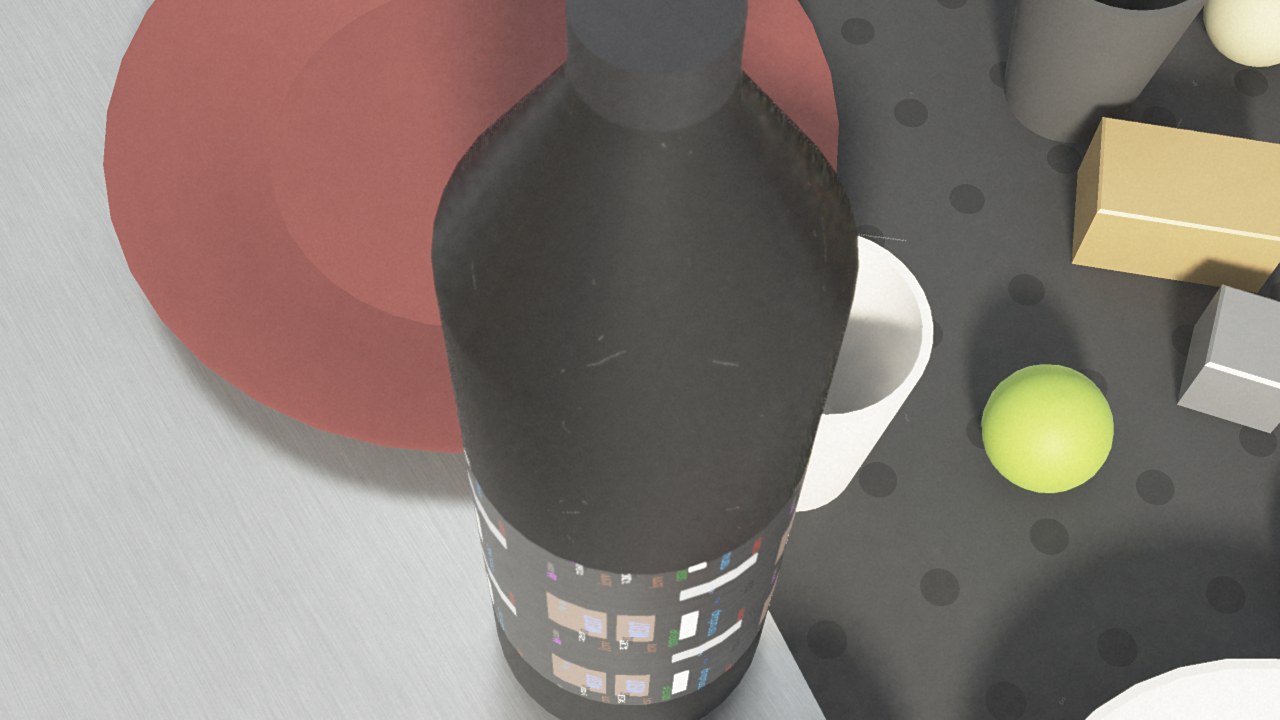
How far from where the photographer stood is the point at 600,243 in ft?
1.00

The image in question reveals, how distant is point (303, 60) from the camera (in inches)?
25.40

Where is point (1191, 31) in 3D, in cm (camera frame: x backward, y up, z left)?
(-66.5, 12.9, -21.7)

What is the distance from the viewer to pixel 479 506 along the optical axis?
425mm

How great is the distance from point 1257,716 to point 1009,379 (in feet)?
0.42

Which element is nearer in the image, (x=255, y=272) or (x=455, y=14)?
(x=255, y=272)

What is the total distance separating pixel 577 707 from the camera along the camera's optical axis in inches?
20.23

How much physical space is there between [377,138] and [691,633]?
265mm

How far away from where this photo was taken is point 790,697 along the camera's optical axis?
0.54 metres

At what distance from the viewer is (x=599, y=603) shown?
41.9cm

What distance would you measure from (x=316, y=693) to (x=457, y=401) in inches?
7.74

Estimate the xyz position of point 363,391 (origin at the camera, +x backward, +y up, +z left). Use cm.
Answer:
(-57.0, -1.1, 9.3)

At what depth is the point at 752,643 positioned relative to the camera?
20.21 inches

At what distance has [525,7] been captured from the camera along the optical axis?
2.162 ft

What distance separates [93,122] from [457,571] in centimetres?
22.9

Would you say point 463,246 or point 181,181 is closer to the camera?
point 463,246

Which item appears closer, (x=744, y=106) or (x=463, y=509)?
(x=744, y=106)
